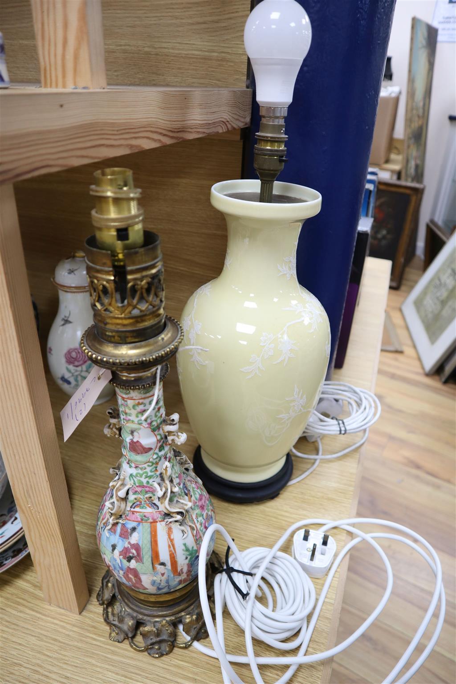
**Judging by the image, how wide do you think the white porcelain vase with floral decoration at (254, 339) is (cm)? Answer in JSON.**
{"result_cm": 14.5}

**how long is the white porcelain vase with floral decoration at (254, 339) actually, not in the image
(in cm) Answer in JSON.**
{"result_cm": 30.5}

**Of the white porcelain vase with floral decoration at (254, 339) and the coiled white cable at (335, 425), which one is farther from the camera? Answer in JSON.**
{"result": "coiled white cable"}

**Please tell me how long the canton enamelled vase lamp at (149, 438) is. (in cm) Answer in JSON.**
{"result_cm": 43.1}

